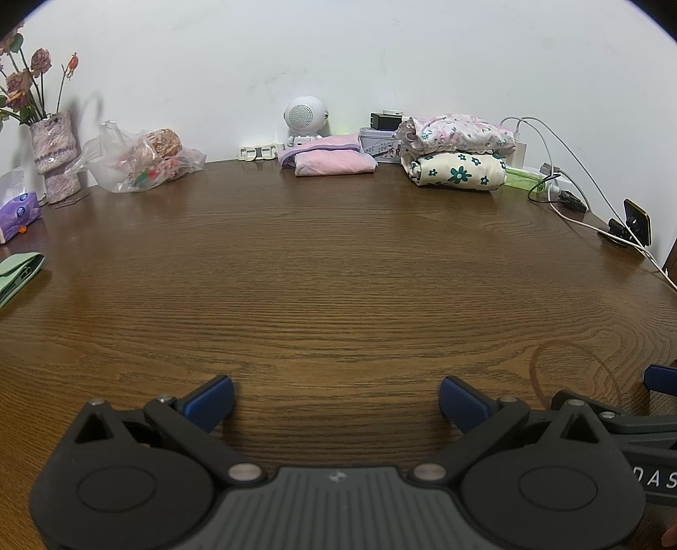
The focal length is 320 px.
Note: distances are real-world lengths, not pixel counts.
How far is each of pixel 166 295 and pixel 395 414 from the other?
0.185 meters

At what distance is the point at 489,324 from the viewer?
196mm

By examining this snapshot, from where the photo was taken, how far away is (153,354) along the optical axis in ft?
0.558

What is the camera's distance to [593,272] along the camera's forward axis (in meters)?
0.260

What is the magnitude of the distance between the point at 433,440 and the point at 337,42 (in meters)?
0.667

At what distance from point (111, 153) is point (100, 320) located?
445mm

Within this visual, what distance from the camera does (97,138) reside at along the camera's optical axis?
399mm

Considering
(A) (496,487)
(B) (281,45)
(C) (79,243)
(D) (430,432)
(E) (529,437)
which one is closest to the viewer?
(A) (496,487)

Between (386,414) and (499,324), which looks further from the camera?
(499,324)

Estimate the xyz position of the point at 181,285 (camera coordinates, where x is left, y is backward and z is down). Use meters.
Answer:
(0.125, -0.228, -0.016)

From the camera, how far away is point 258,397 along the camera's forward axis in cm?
15.2

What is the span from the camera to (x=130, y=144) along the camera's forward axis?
0.426 meters

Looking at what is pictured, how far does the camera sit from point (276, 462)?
0.124m

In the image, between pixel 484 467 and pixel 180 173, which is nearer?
pixel 484 467

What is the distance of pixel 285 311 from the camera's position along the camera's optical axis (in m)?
0.205

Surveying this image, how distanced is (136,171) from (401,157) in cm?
47.3

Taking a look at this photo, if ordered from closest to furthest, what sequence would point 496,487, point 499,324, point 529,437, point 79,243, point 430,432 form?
point 496,487, point 529,437, point 430,432, point 499,324, point 79,243

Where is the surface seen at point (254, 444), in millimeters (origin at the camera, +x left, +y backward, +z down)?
(38, -131, 63)

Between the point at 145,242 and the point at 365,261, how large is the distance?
0.239 m

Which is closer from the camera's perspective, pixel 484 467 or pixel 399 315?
pixel 484 467

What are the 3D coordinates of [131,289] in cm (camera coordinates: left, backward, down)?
(17.5, -22.5, -1.4)

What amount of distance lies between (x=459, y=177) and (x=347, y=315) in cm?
32.0

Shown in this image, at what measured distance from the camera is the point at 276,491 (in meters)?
0.051
